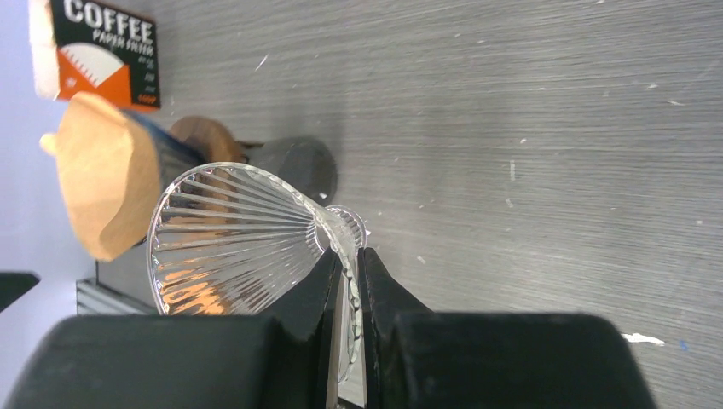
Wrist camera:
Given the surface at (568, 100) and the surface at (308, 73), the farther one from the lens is the surface at (308, 73).
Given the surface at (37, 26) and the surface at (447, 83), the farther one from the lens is the surface at (37, 26).
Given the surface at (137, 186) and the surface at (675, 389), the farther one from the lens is the surface at (675, 389).
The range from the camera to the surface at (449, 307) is 337 millimeters.
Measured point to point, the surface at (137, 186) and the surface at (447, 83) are 255 millimeters apart.
